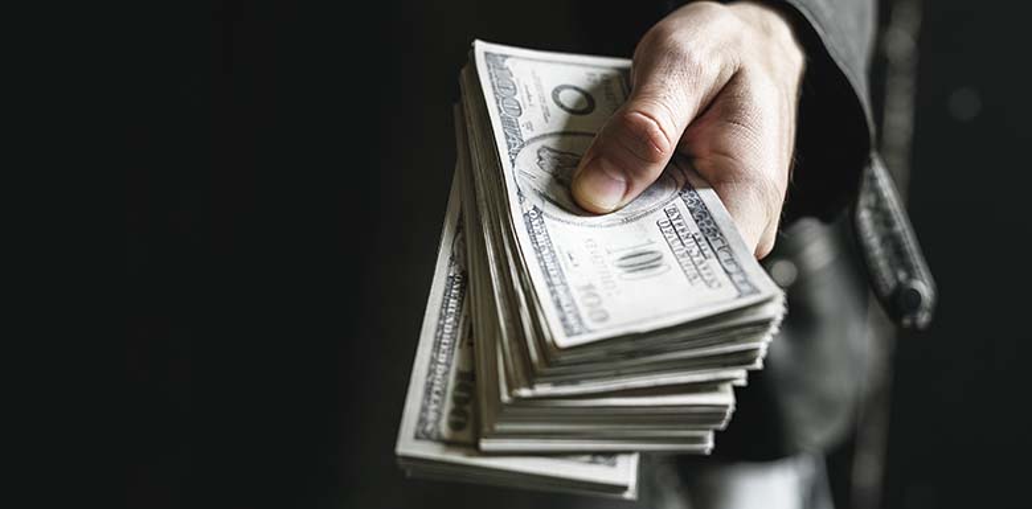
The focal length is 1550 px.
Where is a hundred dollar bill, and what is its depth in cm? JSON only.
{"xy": [457, 402], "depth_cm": 45.5}
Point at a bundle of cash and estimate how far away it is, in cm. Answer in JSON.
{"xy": [572, 295], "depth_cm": 45.0}
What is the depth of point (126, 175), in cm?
67.3
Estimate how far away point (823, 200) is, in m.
0.60
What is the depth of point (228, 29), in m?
0.68
